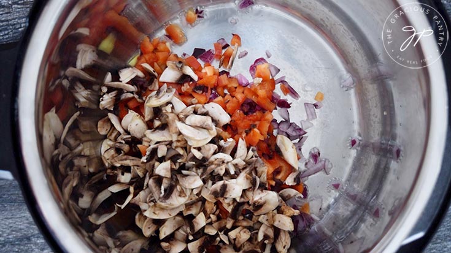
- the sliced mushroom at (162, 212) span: 2.6 centimetres.
